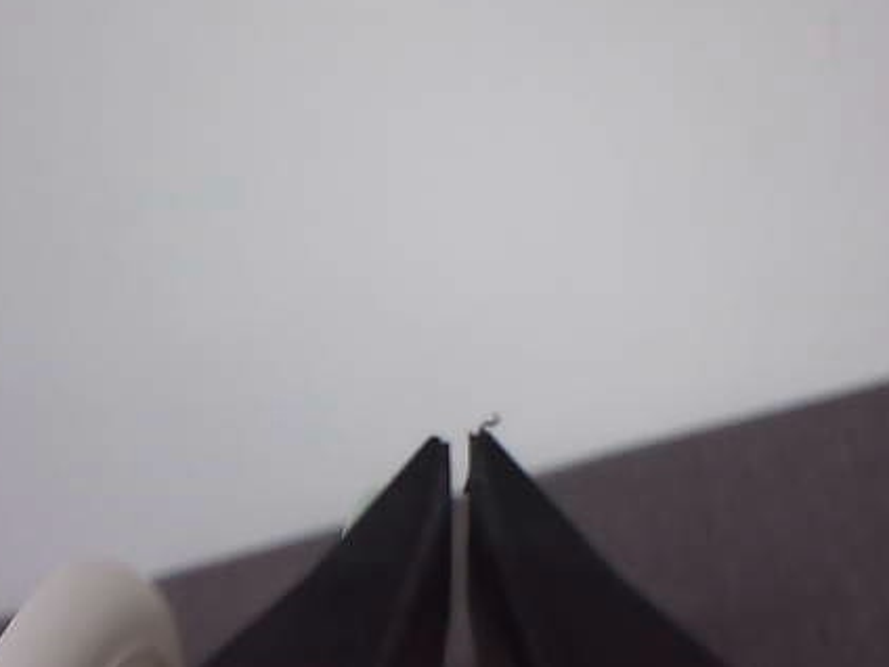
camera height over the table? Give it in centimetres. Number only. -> 35.4
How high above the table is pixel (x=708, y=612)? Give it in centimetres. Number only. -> 0.0
